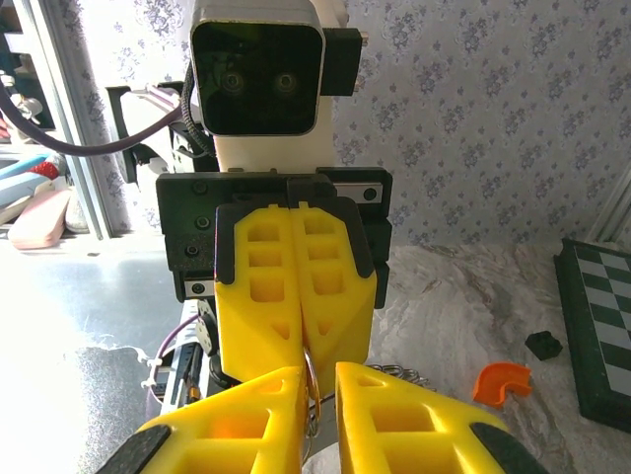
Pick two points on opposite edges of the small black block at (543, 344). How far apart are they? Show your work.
Actual size ≈ 3.5 cm
Opposite edges: (535, 354), (552, 336)
Size in pixels = √((552 − 535)² + (354 − 336)²) = 25 px
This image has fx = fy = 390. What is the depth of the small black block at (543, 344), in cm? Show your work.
Depth = focal length × actual size ÷ size in pixels = 390 × 3.5 ÷ 25 = 54.6 cm
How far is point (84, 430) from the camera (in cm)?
40.9
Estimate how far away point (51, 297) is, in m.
0.562
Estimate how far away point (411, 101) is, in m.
0.631
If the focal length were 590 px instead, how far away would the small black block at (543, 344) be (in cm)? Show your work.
Depth = focal length × actual size ÷ size in pixels = 590 × 3.5 ÷ 25 = 82.6 cm
